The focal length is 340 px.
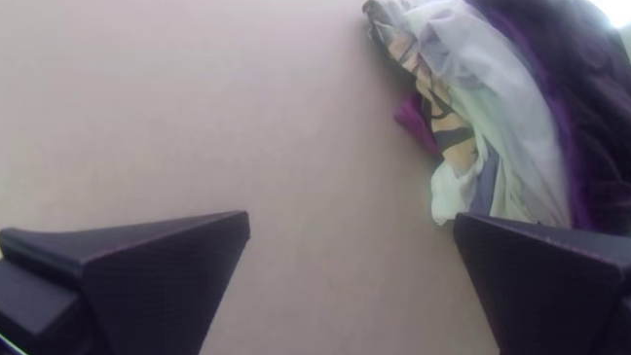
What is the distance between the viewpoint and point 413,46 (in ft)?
0.95

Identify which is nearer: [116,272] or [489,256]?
[116,272]

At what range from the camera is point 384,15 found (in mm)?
302

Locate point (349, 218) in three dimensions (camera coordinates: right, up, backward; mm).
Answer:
(26, -32, -259)

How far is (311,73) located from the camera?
28.6cm

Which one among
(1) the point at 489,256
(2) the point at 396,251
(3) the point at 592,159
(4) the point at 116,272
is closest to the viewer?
(4) the point at 116,272

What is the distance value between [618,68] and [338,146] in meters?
0.27

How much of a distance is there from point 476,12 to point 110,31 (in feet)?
1.03

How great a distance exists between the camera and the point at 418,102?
302 millimetres

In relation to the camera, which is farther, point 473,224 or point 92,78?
point 92,78

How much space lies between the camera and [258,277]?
22.0 centimetres

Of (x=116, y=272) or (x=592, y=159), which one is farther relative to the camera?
(x=592, y=159)

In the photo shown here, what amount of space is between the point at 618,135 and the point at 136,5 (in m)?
0.40

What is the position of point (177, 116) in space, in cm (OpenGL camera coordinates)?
(-10.3, 4.2, -23.0)

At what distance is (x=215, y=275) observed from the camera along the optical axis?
89mm

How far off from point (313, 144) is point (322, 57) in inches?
3.52

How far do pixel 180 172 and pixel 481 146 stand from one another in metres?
0.24

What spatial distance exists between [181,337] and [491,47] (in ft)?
0.88

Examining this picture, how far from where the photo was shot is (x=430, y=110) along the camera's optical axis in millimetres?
293

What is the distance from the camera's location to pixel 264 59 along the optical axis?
27.2 centimetres

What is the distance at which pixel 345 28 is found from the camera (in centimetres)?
31.9

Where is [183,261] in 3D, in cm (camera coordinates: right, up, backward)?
(-3.1, -2.0, -7.3)

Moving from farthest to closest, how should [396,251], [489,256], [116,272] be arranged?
[396,251] > [489,256] > [116,272]
